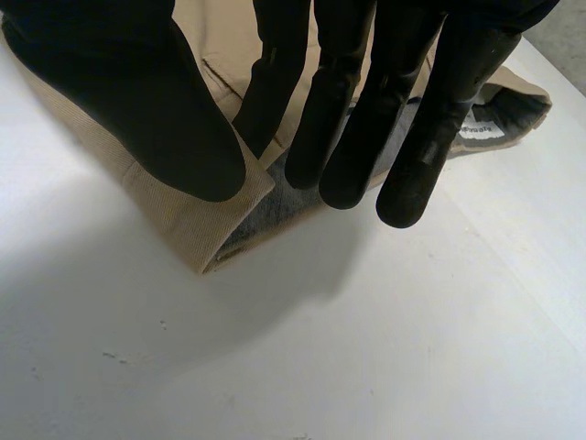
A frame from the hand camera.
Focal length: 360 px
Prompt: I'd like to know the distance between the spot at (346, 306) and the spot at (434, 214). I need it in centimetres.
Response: 8.7

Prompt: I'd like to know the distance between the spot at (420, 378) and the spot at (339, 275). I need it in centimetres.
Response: 5.5

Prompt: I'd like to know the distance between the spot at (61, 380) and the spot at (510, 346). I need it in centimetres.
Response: 19.4

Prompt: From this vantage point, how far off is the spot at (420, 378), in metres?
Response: 0.152

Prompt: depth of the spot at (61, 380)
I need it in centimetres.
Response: 10.7

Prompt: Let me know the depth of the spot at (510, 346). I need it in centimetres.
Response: 18.0

